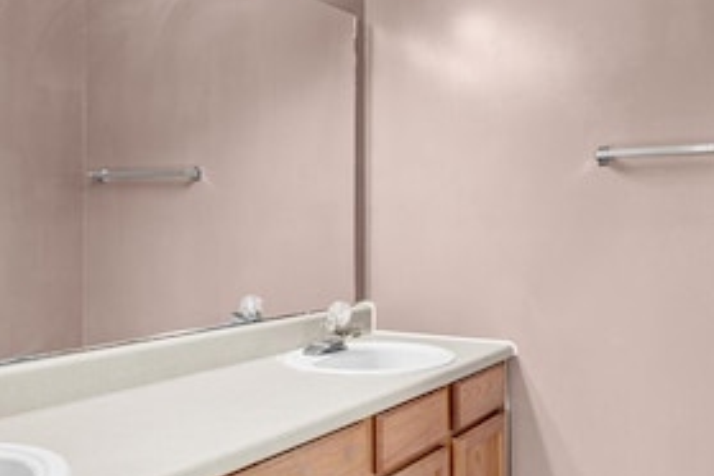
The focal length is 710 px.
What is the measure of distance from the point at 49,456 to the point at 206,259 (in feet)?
2.87

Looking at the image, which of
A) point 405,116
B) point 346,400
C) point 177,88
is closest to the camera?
point 346,400

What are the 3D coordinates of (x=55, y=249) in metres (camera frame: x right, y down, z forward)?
(-0.66, 0.02, 1.64)

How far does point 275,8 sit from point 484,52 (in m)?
0.68

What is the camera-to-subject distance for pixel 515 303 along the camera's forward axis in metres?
2.23

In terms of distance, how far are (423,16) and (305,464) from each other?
1.58 metres

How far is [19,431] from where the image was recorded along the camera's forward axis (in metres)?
1.38

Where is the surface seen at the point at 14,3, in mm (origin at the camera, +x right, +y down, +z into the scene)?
(-712, -494, 1548)

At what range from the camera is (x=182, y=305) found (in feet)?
6.28

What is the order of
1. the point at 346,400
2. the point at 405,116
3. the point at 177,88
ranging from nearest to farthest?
the point at 346,400, the point at 177,88, the point at 405,116

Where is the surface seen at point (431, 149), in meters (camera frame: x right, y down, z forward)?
(0.26, -0.30, 2.38)

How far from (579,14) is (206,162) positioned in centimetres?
119

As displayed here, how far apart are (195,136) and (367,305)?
88 centimetres

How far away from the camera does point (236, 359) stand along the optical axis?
6.62 ft

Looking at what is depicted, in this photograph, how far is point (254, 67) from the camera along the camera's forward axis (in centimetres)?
213

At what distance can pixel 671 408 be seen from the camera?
1.96m

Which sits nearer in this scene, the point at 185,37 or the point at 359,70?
the point at 185,37

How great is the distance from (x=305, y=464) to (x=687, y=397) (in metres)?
1.15

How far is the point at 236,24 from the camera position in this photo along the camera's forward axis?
2.07m

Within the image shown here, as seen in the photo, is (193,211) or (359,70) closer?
(193,211)

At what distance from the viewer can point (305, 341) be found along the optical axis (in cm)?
229

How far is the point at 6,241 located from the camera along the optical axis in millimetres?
1555
